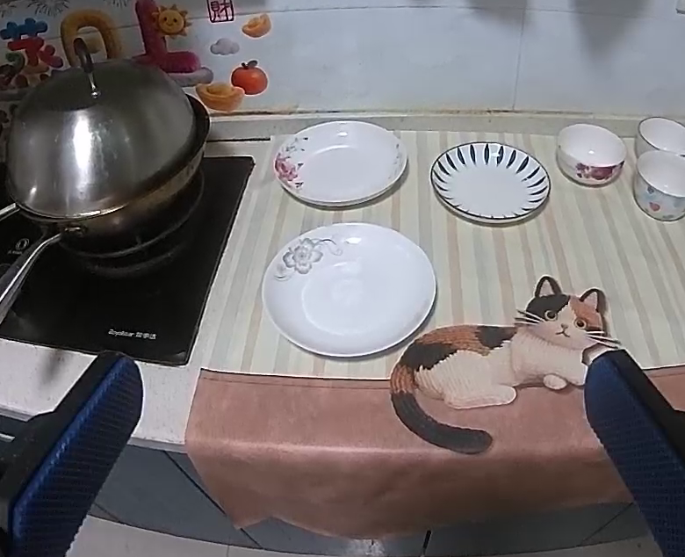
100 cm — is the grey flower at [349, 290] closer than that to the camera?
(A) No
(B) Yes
B

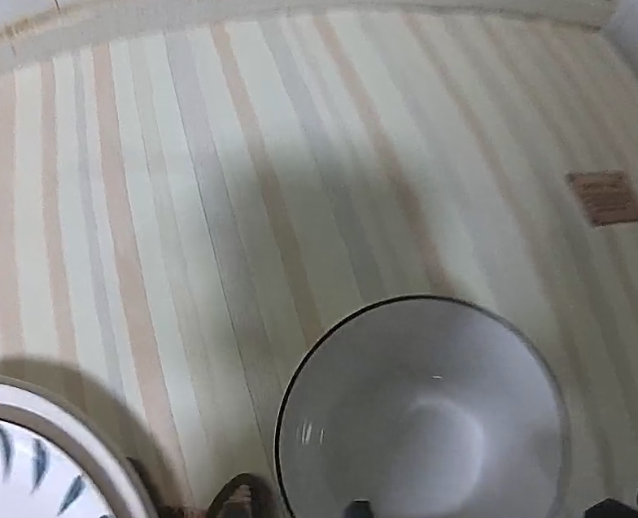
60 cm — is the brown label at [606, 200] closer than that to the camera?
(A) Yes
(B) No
A

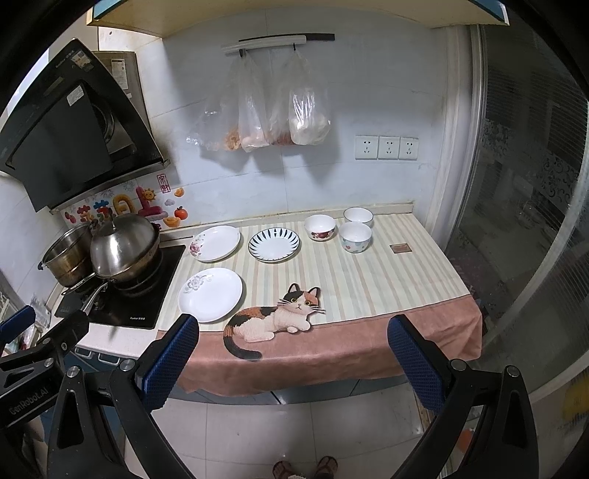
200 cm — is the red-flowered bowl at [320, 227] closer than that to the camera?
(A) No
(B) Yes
B

